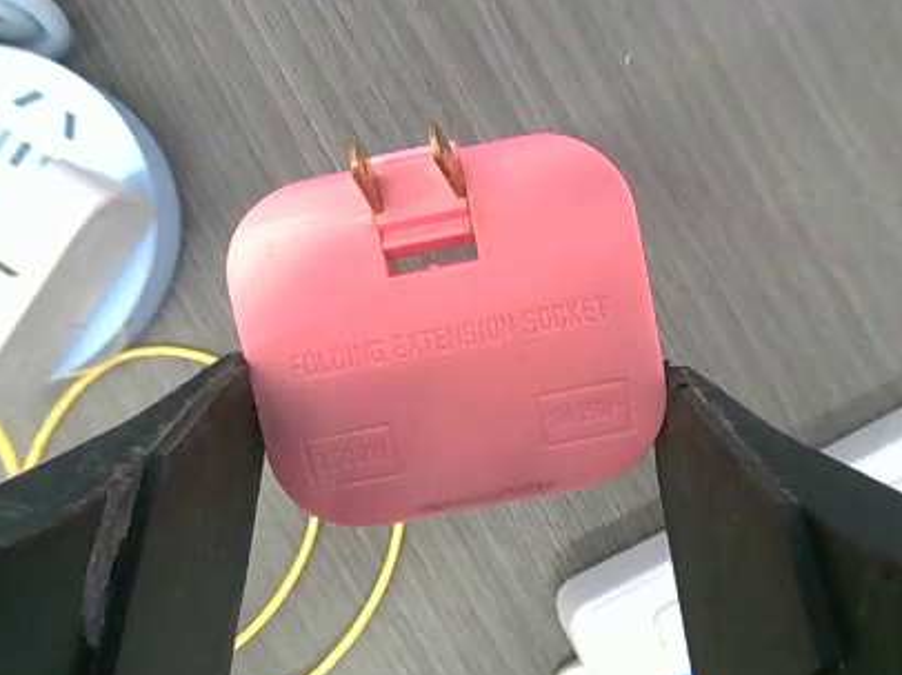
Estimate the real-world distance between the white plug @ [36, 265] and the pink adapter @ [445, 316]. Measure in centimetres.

Taking depth into account, the white plug @ [36, 265] and the pink adapter @ [445, 316] are 10.6 centimetres apart.

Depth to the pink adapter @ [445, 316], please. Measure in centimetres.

In camera coordinates, the pink adapter @ [445, 316] has a depth of 13.6 centimetres.

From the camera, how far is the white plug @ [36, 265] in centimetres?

Relative to the camera, the white plug @ [36, 265] sits at a depth of 18.9 centimetres.

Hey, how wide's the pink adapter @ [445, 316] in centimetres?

From the image, the width of the pink adapter @ [445, 316] is estimated at 6.4 centimetres.

